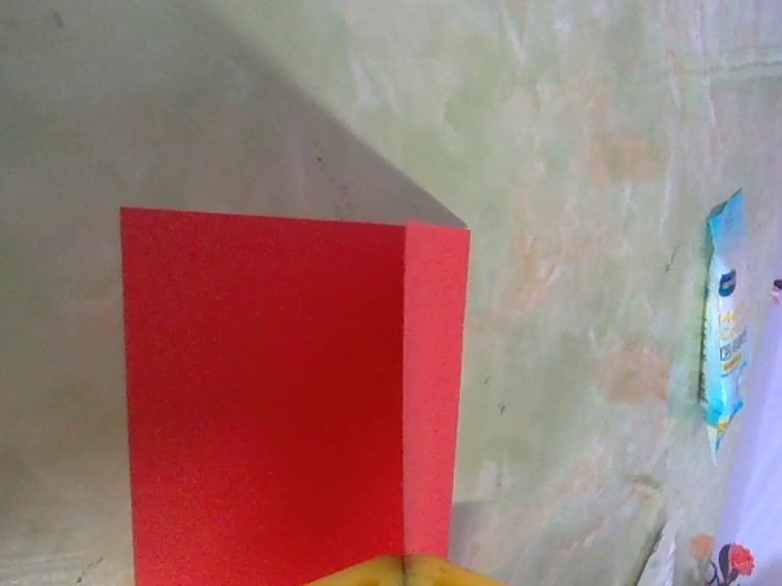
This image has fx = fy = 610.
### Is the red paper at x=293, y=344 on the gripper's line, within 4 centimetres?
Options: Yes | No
Yes

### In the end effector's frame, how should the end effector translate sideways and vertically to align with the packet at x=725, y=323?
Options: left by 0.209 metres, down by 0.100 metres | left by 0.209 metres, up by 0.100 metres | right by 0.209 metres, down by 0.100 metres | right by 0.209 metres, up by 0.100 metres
right by 0.209 metres, down by 0.100 metres

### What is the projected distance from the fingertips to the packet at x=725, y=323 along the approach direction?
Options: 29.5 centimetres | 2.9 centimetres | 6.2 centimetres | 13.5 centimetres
29.5 centimetres

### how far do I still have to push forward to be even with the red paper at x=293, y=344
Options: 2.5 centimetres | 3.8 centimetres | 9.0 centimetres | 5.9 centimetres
3.8 centimetres

